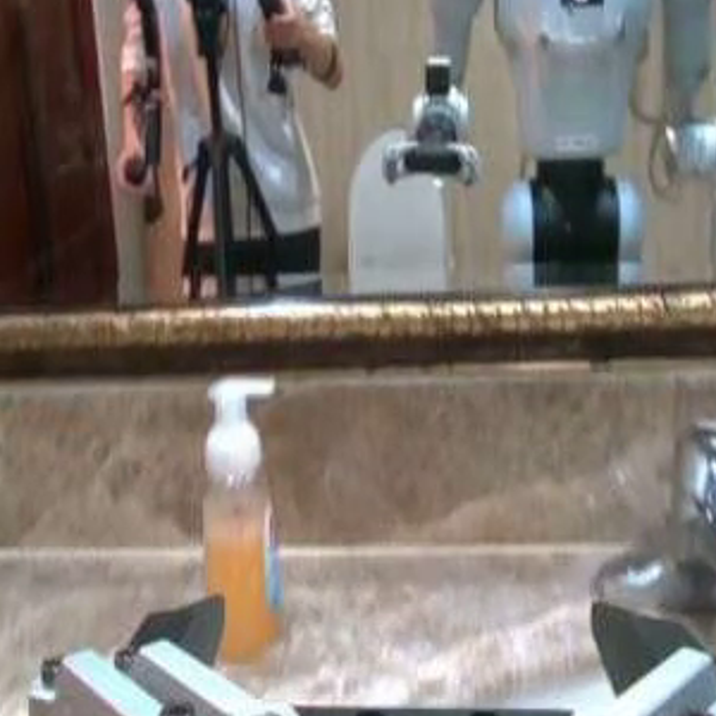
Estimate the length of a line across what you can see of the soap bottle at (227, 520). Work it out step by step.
Physical size ~ 5.2 cm
Edges: (203, 521), (272, 519)
Apparent size = sqrt((272 - 203)**2 + (521 - 519)**2) = 69 px
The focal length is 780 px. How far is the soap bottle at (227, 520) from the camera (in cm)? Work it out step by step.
Depth = focal length * physical size / apparent size = 780 * 5.2 / 69 = 58.8 cm
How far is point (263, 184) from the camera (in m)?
1.298
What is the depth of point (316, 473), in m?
0.711
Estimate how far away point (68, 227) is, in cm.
210.1
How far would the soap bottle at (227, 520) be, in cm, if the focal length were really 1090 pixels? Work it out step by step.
Depth = focal length * physical size / apparent size = 1090 * 5.2 / 69 = 82.1 cm
